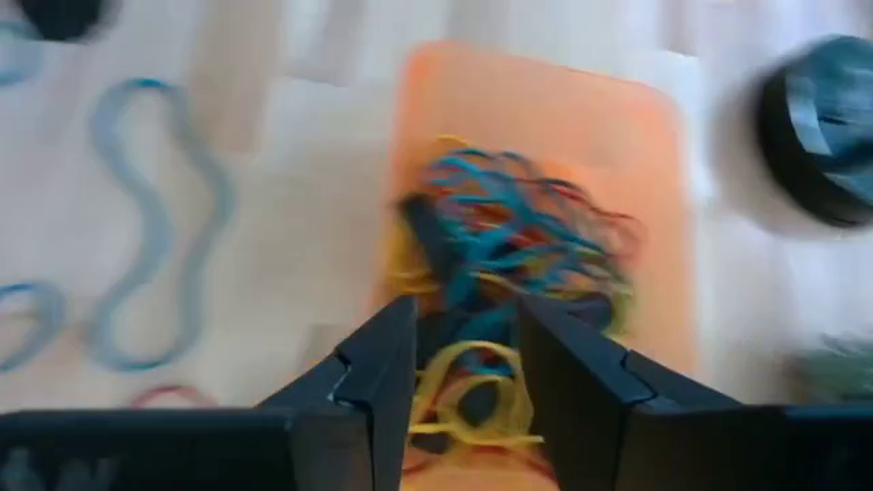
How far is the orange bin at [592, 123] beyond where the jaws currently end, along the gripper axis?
About 18.2cm
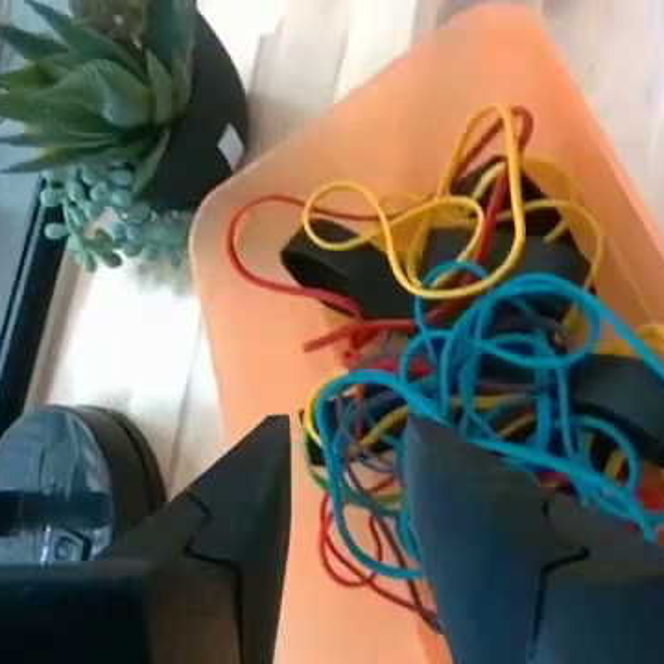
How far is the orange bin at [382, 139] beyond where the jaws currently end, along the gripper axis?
About 10.8cm
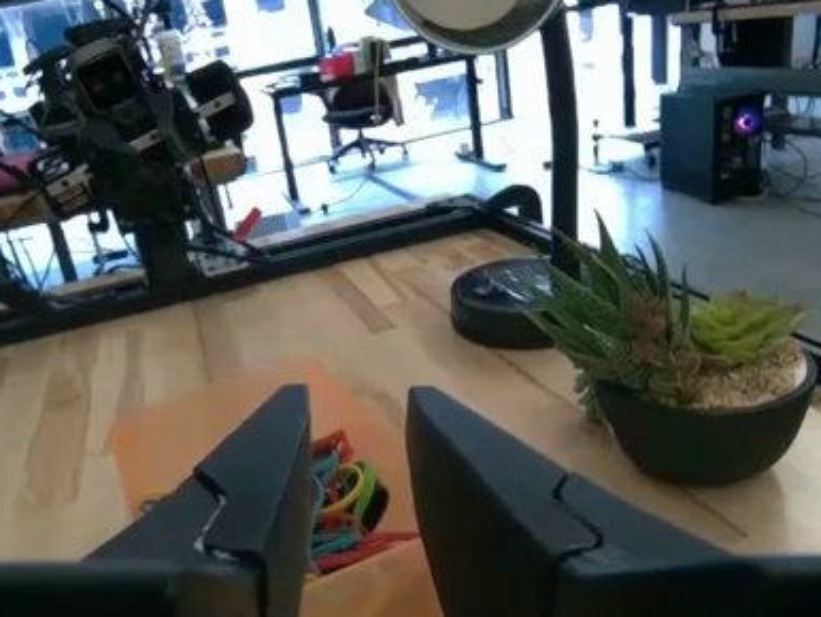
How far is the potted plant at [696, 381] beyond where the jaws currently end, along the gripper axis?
About 20.1cm
